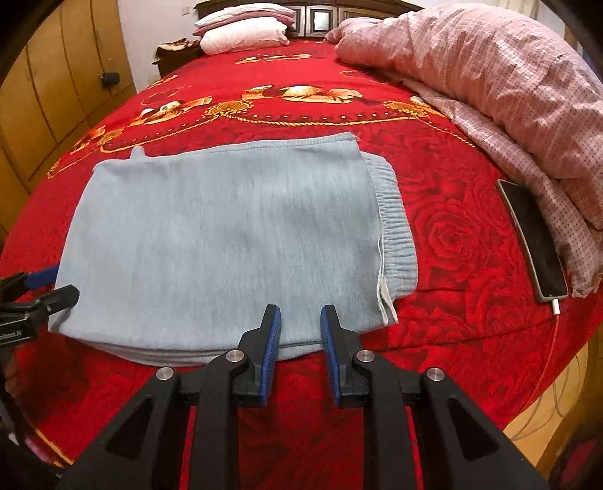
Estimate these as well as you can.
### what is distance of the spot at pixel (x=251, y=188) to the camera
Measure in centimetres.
15.3 cm

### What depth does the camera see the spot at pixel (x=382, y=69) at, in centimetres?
44.0 cm

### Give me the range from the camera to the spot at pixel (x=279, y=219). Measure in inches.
5.6 in

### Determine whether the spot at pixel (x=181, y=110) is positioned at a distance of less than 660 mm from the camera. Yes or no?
Yes

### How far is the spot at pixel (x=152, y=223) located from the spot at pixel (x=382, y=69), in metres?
0.634 m

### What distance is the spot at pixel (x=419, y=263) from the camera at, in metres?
0.149 m

